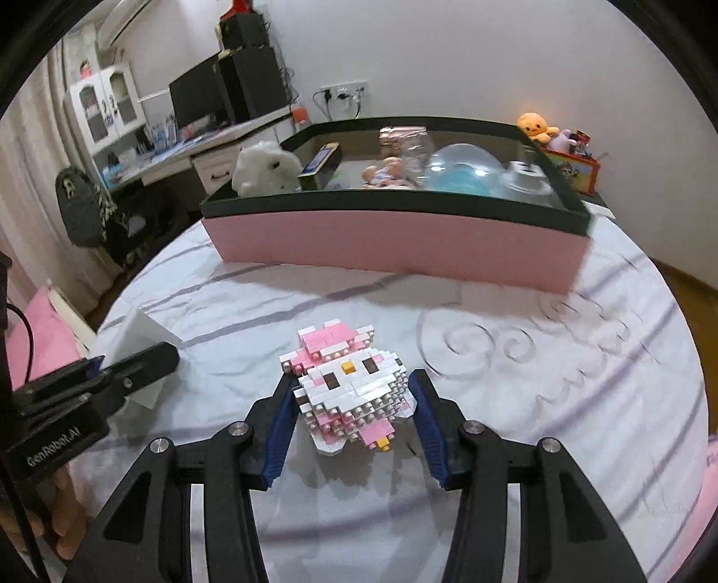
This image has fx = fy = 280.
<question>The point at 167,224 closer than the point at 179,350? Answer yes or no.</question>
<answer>no</answer>
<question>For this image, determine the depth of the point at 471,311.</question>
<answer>14.2cm</answer>
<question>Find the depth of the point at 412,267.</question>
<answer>16.5cm</answer>
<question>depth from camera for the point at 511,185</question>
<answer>14.7cm</answer>
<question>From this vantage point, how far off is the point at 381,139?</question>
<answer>26.8cm</answer>
